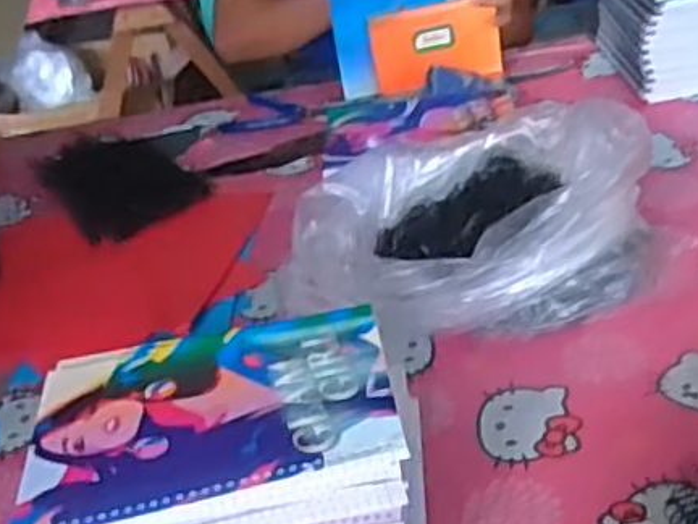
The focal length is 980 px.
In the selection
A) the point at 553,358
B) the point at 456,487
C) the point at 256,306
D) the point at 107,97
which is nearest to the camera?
the point at 456,487

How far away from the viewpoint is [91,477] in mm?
524

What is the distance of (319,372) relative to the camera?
1.859ft

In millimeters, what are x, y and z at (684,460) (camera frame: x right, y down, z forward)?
(229, 136, 646)

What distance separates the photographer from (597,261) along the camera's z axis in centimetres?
79.2

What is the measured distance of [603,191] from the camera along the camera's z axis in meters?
0.774

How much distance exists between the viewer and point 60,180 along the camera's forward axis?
1.231m

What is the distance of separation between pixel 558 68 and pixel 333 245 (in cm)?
54.9

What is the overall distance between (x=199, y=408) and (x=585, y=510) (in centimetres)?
25.7

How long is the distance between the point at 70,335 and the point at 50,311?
0.155 ft

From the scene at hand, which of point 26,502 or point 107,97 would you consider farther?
point 107,97

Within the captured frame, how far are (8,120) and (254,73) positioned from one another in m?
0.655

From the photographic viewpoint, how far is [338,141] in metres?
1.039

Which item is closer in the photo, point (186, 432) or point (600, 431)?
point (186, 432)

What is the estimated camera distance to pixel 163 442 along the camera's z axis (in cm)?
53.8

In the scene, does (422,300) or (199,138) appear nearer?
(422,300)

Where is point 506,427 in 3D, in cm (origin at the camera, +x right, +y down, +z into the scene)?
(11.5, 12.1, 70.5)

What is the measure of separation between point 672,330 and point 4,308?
63.9cm

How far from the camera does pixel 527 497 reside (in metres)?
0.643

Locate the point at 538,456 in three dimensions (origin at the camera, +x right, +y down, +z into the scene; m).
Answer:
(0.134, 0.137, 0.675)

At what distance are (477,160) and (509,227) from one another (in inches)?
7.28

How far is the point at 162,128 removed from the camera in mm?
1310

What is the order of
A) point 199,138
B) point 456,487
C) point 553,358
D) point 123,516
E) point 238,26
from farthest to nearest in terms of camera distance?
1. point 238,26
2. point 199,138
3. point 553,358
4. point 456,487
5. point 123,516
